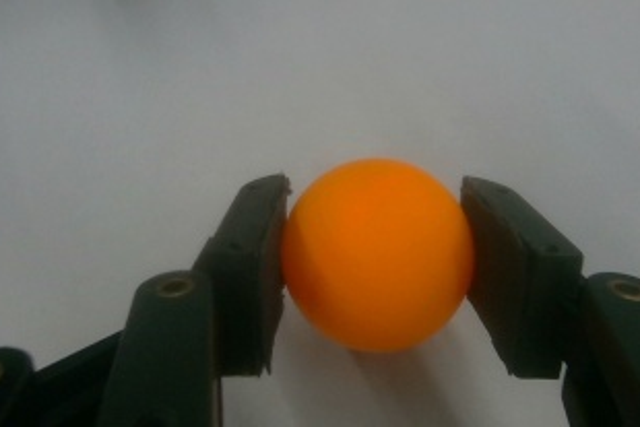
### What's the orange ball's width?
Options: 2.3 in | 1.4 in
1.4 in

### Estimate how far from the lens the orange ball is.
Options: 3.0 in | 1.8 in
3.0 in

